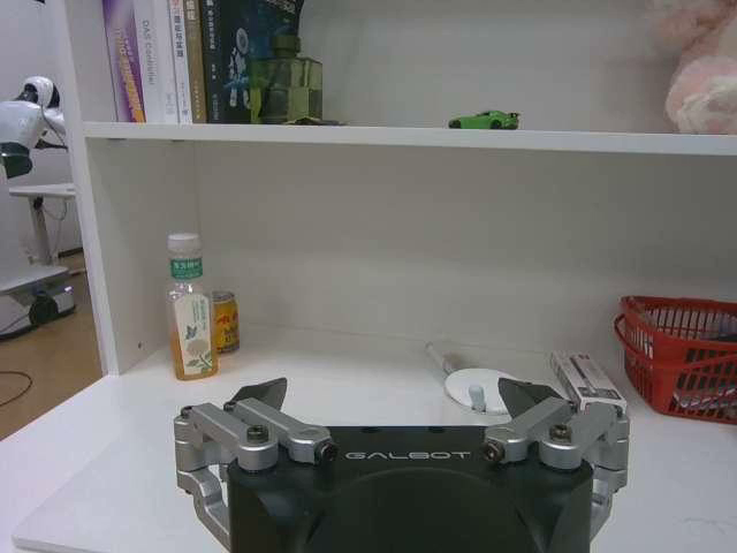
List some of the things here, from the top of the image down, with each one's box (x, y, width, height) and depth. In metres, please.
- pink plush toy: [653, 0, 84, 134]; 0.443 m
- book: [102, 0, 43, 122]; 0.593 m
- book: [134, 0, 44, 123]; 0.552 m
- book: [184, 0, 23, 123]; 0.540 m
- book: [168, 0, 24, 124]; 0.566 m
- book: [200, 0, 103, 123]; 0.564 m
- green toy car: [449, 111, 70, 19]; 0.519 m
- yellow drink can: [213, 290, 27, 64]; 0.704 m
- red plastic basket: [615, 296, 122, 128]; 0.549 m
- white small box: [550, 351, 76, 61]; 0.621 m

